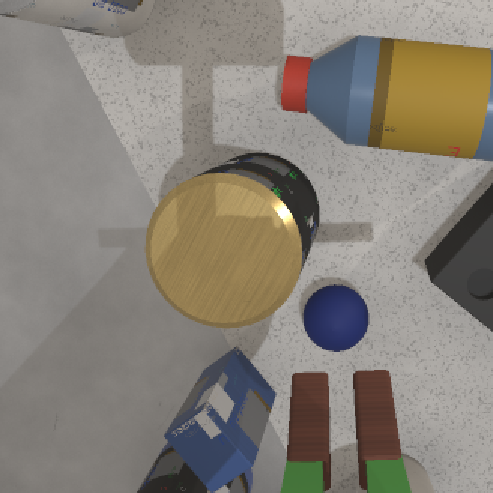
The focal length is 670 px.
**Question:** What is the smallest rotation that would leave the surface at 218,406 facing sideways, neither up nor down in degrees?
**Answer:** 0

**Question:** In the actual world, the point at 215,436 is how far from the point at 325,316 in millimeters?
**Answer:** 89

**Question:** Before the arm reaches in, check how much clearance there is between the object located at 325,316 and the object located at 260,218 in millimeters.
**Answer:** 20

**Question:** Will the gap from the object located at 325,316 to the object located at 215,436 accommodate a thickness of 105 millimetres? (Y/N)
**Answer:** N

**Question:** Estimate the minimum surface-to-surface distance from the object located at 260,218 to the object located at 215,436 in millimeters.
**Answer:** 52

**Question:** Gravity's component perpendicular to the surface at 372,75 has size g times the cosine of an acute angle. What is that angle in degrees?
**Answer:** 16

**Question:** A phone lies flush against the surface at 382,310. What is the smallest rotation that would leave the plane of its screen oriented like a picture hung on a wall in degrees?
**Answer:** 90

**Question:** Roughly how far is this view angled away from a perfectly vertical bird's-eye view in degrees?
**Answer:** 17

